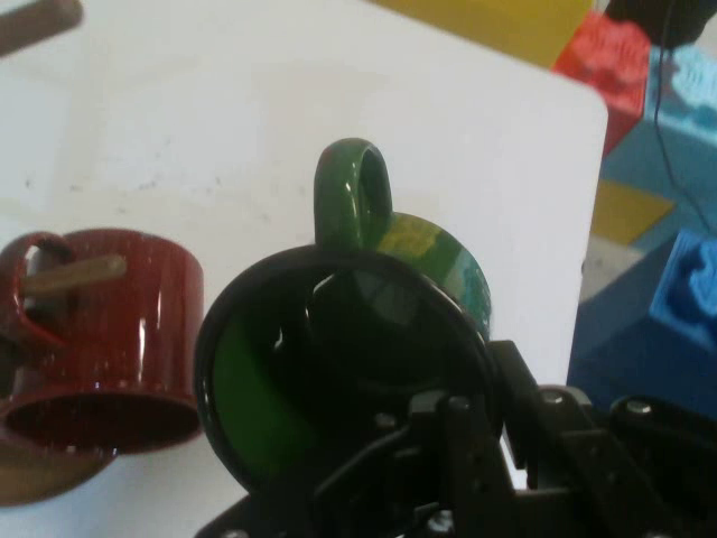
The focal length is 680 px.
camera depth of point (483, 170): 57.0 centimeters.
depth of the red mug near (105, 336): 30.3 centimeters.
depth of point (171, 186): 50.3 centimeters.
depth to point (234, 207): 50.4 centimeters.
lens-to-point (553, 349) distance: 50.2 centimeters.
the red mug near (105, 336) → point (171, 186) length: 22.1 centimeters.
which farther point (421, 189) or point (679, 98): Point (679, 98).
